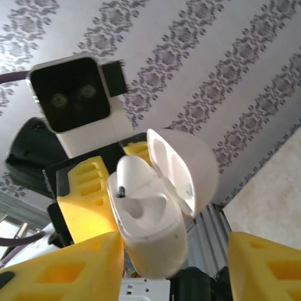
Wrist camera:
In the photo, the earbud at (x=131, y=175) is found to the left of the gripper.
